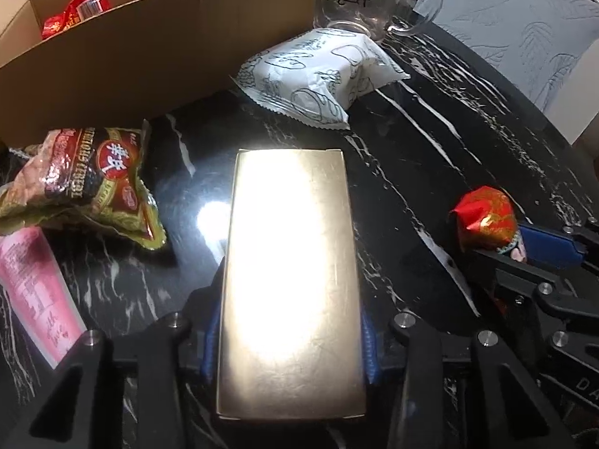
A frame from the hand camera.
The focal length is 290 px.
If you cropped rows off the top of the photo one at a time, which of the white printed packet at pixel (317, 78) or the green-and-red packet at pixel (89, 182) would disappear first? The white printed packet.
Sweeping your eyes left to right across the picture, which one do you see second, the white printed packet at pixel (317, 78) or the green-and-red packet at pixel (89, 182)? The white printed packet.
